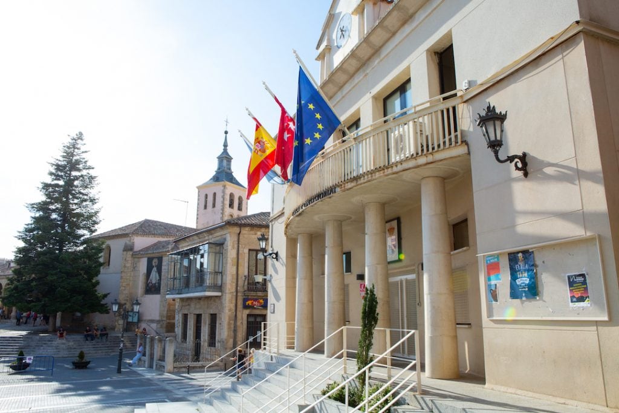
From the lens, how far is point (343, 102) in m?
14.6

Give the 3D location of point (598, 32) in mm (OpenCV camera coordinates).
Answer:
(4283, -2574, 6688)

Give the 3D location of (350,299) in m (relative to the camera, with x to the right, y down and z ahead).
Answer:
(1.33, 2.99, 14.45)

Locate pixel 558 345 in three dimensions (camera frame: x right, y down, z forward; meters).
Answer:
(3.50, 1.95, 6.34)

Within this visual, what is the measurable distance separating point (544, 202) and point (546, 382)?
8.49ft

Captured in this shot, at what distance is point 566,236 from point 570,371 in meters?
1.84

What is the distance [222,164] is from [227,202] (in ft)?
23.5

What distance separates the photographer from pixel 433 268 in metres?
8.84

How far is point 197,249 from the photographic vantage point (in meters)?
30.5

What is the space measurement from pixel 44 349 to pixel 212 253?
14.0 m

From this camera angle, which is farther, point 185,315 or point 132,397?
point 185,315

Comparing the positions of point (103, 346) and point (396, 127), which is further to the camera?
point (103, 346)

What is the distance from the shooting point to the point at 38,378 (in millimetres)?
20688

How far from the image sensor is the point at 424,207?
926 cm

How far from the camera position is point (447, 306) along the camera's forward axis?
340 inches

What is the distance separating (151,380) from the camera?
20.2 meters

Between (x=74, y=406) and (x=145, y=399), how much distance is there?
2169 mm

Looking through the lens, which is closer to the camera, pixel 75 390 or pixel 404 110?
pixel 404 110

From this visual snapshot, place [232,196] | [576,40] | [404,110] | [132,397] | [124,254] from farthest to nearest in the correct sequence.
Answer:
[232,196] → [124,254] → [132,397] → [404,110] → [576,40]

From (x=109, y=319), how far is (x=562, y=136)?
4186 centimetres

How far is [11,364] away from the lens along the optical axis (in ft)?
73.8

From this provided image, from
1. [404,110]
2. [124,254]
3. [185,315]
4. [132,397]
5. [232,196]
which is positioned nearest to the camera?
[404,110]

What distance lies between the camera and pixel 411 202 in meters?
11.6
